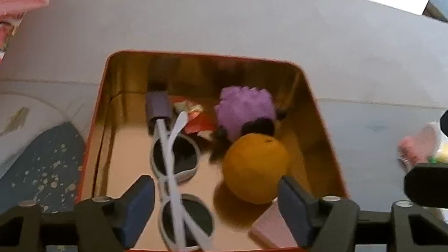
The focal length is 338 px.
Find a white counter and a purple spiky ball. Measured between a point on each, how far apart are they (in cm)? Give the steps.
White counter: pixel (378, 54), depth ≈ 47.8 cm
Purple spiky ball: pixel (245, 110), depth ≈ 28.0 cm
Offset across the image ≈ 24.2 cm
Depth offset = 47.8 − 28.0 = 19.8 cm
Total distance = √(offset across the image² + depth offset²) = √(24.2² + 19.8²) = 31.3 cm
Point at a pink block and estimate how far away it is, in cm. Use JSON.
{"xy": [272, 227], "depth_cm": 23.9}
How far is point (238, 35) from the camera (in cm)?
44.9
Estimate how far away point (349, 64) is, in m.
0.443
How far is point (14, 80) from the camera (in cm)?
32.9
